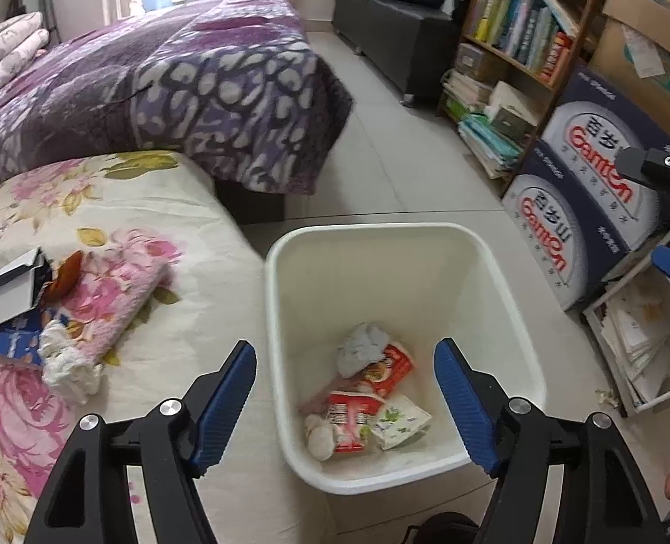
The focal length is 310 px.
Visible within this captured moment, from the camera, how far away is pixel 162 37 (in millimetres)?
443

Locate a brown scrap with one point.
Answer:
[66, 277]

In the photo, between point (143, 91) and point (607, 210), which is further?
point (607, 210)

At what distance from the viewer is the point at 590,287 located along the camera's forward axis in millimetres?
495

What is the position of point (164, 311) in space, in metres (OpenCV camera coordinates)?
(-0.139, 0.032, 0.222)

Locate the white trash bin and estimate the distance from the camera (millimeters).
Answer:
[502,287], 270 millimeters

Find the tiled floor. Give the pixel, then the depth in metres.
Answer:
(402, 147), 0.861 metres

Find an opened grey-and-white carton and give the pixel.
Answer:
(5,295)

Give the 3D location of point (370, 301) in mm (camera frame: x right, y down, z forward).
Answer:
(43, 35, 368)

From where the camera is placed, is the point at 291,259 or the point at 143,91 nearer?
the point at 291,259

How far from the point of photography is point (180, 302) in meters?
0.23

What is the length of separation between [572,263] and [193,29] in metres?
0.99

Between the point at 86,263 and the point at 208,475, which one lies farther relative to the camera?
the point at 86,263

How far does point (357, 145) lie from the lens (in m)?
0.84

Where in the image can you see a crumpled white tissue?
(70, 367)

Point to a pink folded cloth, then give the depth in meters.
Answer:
(129, 304), 0.207 meters

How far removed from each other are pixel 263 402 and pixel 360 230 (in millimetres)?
176

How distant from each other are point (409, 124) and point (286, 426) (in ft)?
3.42

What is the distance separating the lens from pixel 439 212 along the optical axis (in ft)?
2.34

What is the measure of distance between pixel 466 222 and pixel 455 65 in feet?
2.00

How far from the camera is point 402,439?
1.233ft

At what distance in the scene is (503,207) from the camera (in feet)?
2.50

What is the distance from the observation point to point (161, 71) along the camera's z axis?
32.7 centimetres
